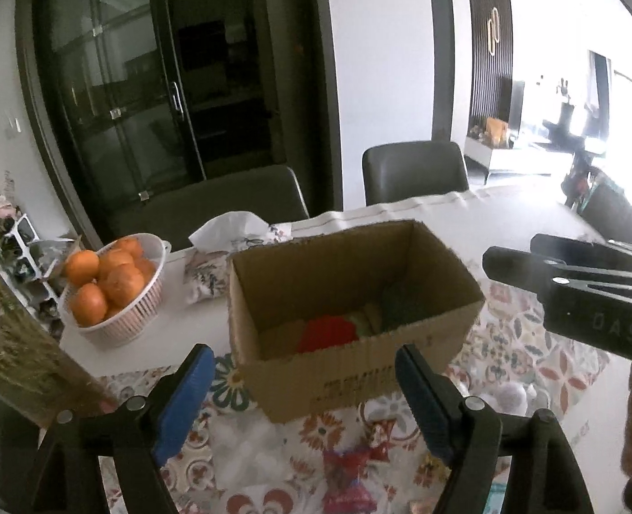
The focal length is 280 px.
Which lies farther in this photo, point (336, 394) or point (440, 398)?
point (336, 394)

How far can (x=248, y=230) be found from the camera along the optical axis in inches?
17.82

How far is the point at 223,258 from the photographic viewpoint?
1.444ft

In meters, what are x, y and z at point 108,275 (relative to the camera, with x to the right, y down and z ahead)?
(-0.337, 0.025, 0.358)

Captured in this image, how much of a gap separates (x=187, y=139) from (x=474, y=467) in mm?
1504

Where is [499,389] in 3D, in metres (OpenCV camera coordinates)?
(0.221, 0.152, 0.249)

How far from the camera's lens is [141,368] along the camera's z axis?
0.35 metres

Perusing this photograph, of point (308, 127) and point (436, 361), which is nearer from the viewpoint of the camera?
point (436, 361)

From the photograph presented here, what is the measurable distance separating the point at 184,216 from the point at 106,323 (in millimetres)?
307

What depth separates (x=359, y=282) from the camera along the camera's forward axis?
368mm

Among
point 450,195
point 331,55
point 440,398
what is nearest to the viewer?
point 440,398

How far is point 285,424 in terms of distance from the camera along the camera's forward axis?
28.9cm

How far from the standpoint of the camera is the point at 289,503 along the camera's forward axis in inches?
8.30

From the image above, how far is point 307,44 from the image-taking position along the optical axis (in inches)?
46.10

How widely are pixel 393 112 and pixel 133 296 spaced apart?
1.47 meters

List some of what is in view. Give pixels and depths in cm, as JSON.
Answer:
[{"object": "cardboard box", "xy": [353, 310], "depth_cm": 40.3}, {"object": "red plush toy", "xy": [328, 334], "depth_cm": 32.4}]

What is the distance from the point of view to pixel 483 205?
64.0 centimetres

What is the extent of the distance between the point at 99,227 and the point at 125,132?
62.1 centimetres
